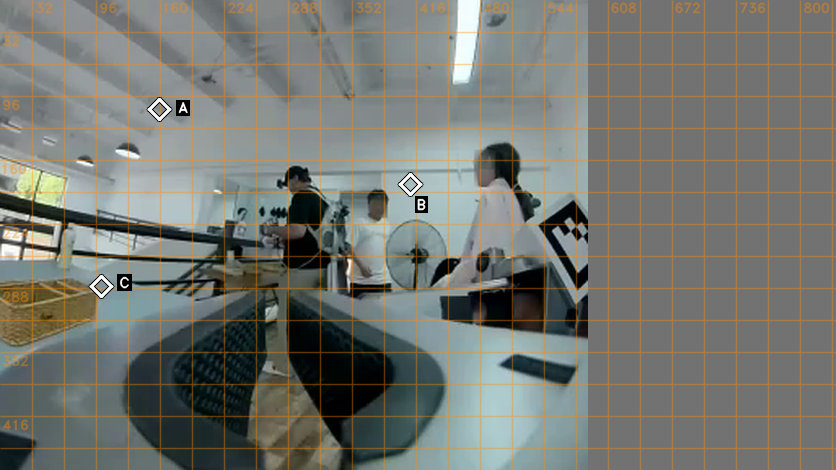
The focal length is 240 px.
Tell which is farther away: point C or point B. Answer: Point B.
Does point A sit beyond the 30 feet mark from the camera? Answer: Nope.
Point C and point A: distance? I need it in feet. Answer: ~16.1 feet.
